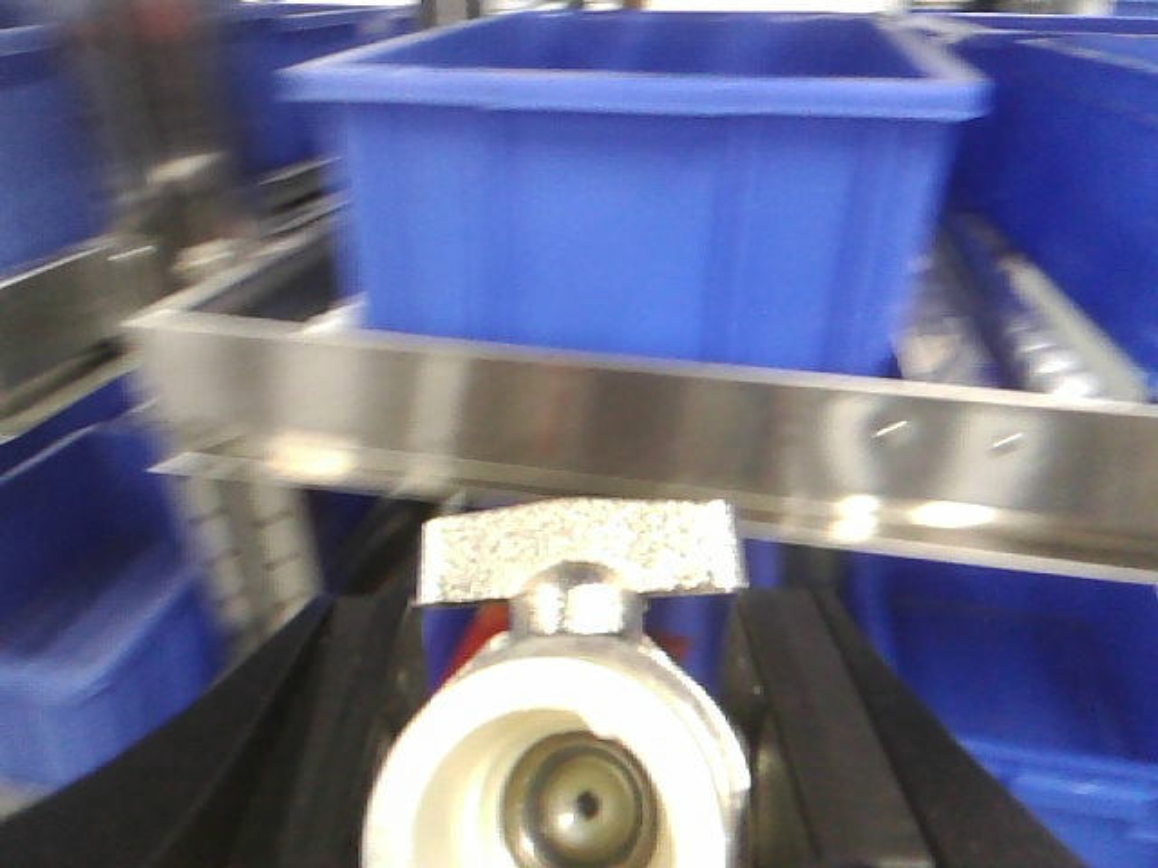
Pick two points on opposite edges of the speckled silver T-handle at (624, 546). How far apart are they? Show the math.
True span ≈ 4.1 cm
Opposite edges: (420, 554), (737, 542)
Span in pixels = √((737 − 420)² + (554 − 542)²) = 317 px
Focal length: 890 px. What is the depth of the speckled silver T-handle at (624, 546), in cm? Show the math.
Depth = focal length × true span / span in pixels = 890 × 4.1 / 317 = 11.5 cm
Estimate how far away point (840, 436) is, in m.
0.464
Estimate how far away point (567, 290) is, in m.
0.487
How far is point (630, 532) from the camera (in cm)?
11.3
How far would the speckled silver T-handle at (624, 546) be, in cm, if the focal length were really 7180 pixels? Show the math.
Depth = focal length × true span / span in pixels = 7180 × 4.1 / 317 = 92.9 cm
